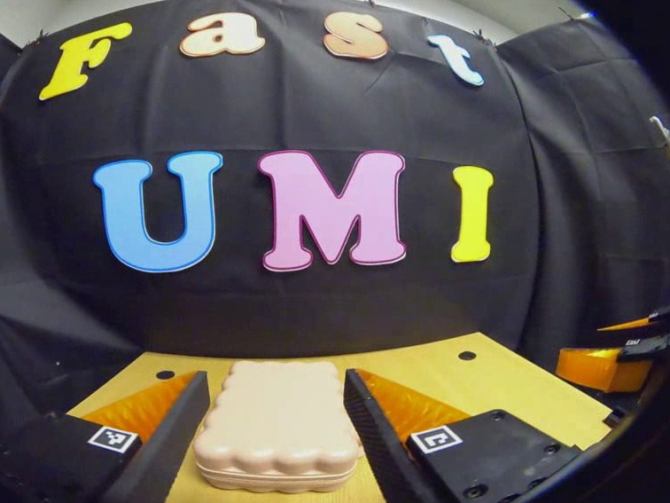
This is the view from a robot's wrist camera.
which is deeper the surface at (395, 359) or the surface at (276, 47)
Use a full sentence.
Of the pair the surface at (395, 359) and the surface at (276, 47), the one farther out is the surface at (395, 359).

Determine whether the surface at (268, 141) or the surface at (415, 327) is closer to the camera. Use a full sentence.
The nearer to the camera, of the surface at (268, 141) and the surface at (415, 327), is the surface at (268, 141).

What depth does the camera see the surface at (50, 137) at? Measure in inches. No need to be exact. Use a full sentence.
The surface at (50, 137) appears at a camera distance of 18 inches.

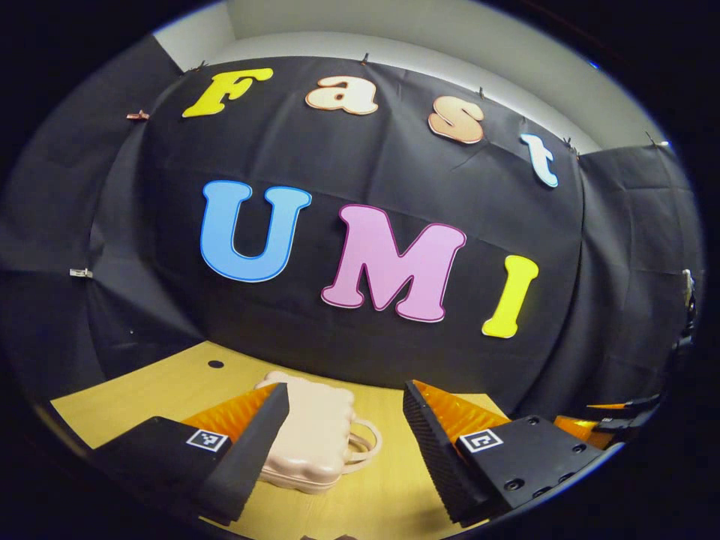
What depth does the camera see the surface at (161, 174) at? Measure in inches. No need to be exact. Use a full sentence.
The surface at (161, 174) appears at a camera distance of 24 inches.

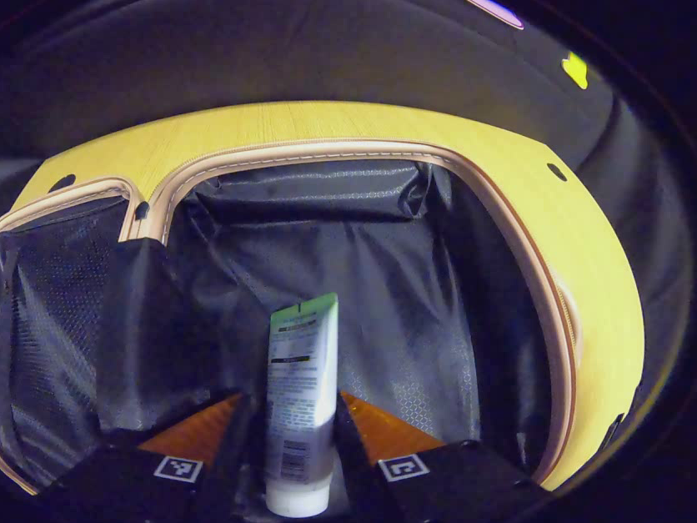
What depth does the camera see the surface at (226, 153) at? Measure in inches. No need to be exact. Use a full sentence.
The surface at (226, 153) appears at a camera distance of 6 inches.

